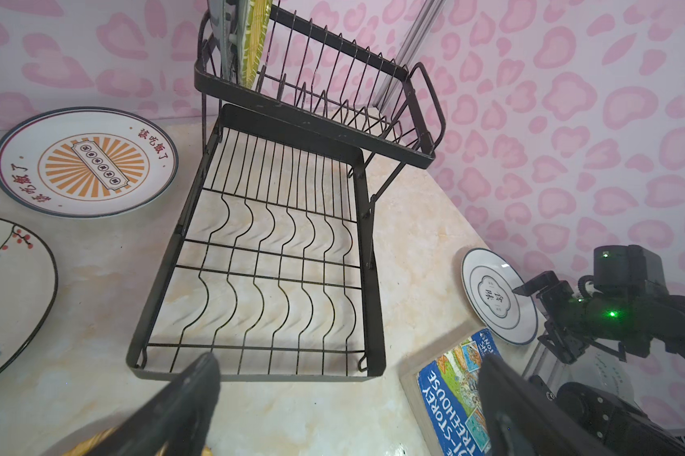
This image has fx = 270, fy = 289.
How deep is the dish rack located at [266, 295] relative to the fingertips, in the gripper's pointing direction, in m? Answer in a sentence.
The dish rack located at [266, 295] lies ahead of the gripper tips, along the gripper axis, by 0.240 meters.
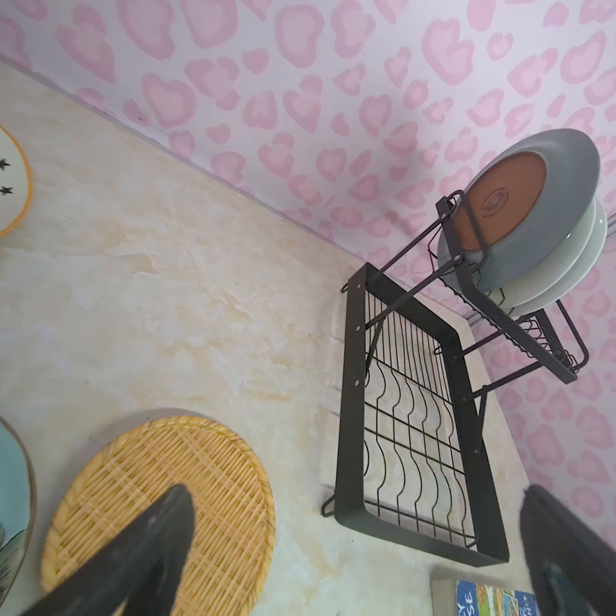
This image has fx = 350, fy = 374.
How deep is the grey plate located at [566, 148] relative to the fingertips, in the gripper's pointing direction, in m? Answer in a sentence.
The grey plate located at [566, 148] lies ahead of the gripper tips, along the gripper axis, by 0.361 meters.
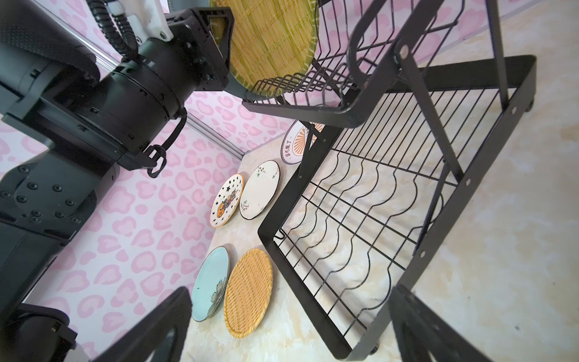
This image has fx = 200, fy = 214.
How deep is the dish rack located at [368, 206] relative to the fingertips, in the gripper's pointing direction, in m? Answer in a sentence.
The dish rack located at [368, 206] lies ahead of the gripper tips, along the gripper axis, by 0.229 meters.
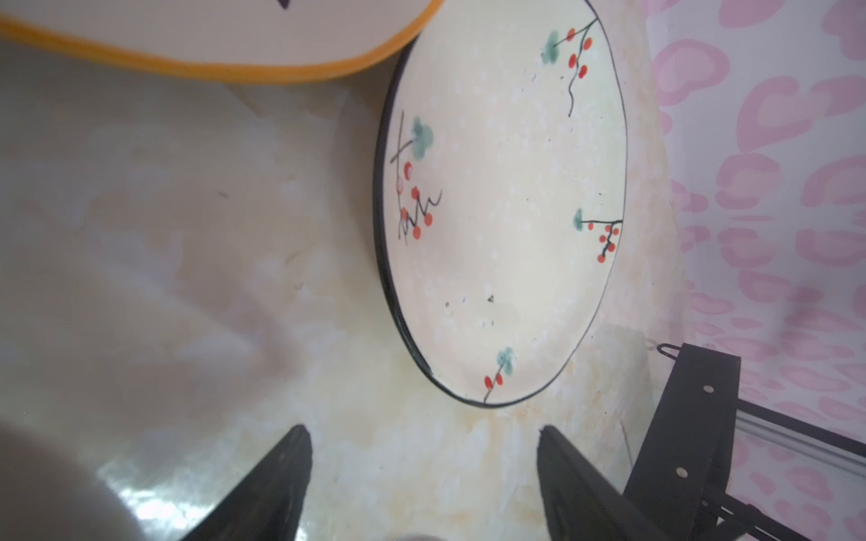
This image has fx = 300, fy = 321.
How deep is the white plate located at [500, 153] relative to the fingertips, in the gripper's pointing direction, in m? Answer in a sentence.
The white plate located at [500, 153] lies ahead of the gripper tips, along the gripper axis, by 0.103 meters.
